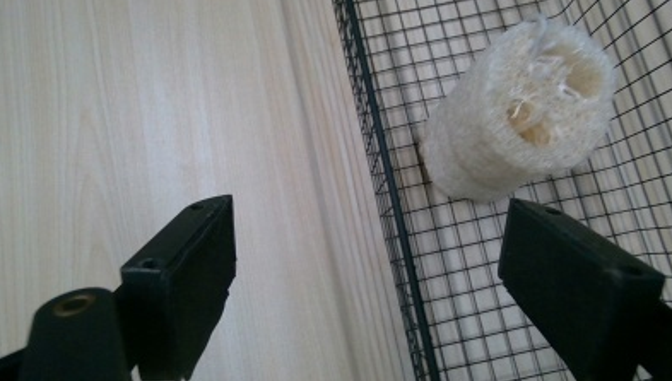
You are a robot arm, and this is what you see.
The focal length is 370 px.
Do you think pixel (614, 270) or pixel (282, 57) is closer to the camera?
It's pixel (614, 270).
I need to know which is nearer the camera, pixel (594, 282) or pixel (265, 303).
Pixel (594, 282) is closest.
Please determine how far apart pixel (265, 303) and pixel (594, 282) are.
Around 18.0 centimeters, point to point.
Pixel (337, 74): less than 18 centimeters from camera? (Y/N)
N
